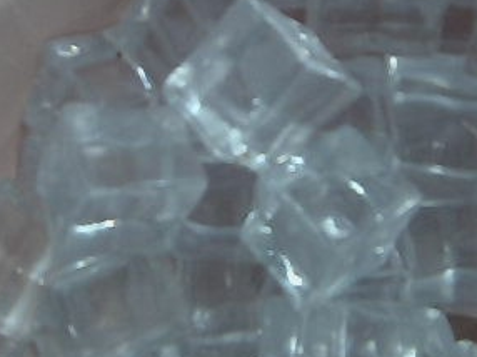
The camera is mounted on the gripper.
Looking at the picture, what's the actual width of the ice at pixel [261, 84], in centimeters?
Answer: 2.7cm
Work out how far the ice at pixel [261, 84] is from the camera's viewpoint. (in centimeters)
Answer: 13.6cm
